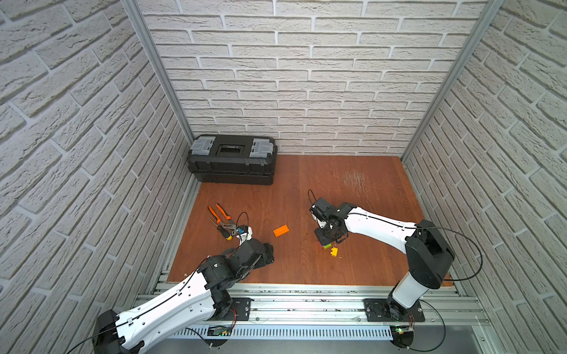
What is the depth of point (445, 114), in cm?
94.5
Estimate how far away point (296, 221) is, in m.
0.981
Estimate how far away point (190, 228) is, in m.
0.953
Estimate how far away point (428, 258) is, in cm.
45.5
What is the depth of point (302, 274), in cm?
83.9
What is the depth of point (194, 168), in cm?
100.8
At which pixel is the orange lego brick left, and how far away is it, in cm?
(283, 229), 94.7 cm
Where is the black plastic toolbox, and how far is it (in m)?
(234, 159), 0.984 m
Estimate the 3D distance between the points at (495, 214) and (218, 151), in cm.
109.1
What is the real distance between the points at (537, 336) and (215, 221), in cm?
111.6
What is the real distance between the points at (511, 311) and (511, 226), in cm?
26.2
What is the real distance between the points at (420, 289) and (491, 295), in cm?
41.5
